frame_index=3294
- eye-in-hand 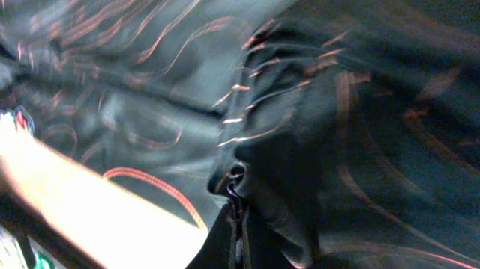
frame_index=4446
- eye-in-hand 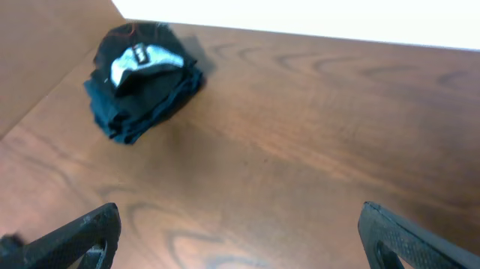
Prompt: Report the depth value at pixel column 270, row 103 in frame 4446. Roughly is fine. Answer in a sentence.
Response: Relative to the camera, pixel column 270, row 103 in frame 4446 sits at a depth of 54cm.

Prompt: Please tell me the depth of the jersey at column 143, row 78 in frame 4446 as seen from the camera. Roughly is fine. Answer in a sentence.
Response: Looking through the camera, the jersey at column 143, row 78 in frame 4446 is about 54cm away.

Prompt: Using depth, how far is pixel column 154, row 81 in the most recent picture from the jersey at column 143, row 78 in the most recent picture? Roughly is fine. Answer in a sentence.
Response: Pixel column 154, row 81 in the most recent picture and the jersey at column 143, row 78 in the most recent picture are 3cm apart.

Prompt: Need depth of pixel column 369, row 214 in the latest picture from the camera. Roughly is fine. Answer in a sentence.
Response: In camera coordinates, pixel column 369, row 214 in the latest picture has a depth of 9cm.

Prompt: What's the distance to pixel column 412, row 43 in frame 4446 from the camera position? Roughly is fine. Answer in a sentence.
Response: The camera's distance to pixel column 412, row 43 in frame 4446 comes out to 51cm.

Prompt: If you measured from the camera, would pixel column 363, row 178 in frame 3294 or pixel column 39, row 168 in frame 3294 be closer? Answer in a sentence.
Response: Of pixel column 363, row 178 in frame 3294 and pixel column 39, row 168 in frame 3294, the one in front from the camera's view is pixel column 363, row 178 in frame 3294.

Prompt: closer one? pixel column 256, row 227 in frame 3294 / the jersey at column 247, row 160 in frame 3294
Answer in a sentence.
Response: Of pixel column 256, row 227 in frame 3294 and the jersey at column 247, row 160 in frame 3294, the shallower in depth is pixel column 256, row 227 in frame 3294.

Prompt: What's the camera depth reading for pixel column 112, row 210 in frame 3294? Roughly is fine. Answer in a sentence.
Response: The camera is separated from pixel column 112, row 210 in frame 3294 by 20cm.

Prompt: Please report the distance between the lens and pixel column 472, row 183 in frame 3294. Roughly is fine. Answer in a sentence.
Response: Pixel column 472, row 183 in frame 3294 is at a depth of 8cm.

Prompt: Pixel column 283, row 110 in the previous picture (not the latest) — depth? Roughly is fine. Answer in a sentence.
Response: Looking through the camera, pixel column 283, row 110 in the previous picture (not the latest) is about 10cm away.

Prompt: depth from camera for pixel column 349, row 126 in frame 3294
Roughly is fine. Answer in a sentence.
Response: Seen from the camera, pixel column 349, row 126 in frame 3294 lies at a depth of 9cm.

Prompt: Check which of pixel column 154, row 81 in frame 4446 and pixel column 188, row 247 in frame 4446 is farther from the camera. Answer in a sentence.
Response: Between pixel column 154, row 81 in frame 4446 and pixel column 188, row 247 in frame 4446, the one lying at greater depth is pixel column 154, row 81 in frame 4446.

